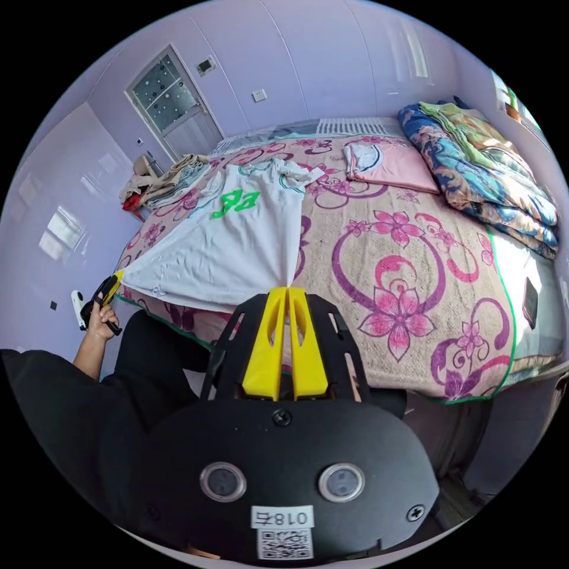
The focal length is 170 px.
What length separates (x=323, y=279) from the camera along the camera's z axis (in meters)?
0.332

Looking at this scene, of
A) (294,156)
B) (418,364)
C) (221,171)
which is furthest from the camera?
(221,171)

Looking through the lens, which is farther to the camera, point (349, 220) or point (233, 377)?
point (349, 220)

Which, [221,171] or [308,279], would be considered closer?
[308,279]

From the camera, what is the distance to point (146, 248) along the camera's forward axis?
616 mm

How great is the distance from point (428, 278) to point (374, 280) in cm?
12.8

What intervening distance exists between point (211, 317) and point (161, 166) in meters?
2.703

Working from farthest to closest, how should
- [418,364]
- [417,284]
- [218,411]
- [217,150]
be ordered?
[217,150]
[417,284]
[418,364]
[218,411]

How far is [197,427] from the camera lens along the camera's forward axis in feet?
0.129

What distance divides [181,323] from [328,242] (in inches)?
17.66

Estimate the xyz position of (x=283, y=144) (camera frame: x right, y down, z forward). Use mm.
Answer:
(-11, -813, 729)

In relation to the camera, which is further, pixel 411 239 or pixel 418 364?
pixel 411 239

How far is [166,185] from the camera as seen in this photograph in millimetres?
697

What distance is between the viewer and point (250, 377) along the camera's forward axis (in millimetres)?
63

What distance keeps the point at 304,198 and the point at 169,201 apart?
2.734 feet

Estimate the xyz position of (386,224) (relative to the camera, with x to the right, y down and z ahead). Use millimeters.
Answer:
(250, -161, 352)

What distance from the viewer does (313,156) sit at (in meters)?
0.589

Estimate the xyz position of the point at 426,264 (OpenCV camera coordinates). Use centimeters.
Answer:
(31.0, -5.7, 28.8)

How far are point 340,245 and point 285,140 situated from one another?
35.47 inches

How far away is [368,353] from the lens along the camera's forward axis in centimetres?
26.0

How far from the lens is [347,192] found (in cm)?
43.9

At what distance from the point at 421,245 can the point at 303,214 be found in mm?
319

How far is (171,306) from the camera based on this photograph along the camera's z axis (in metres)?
0.428
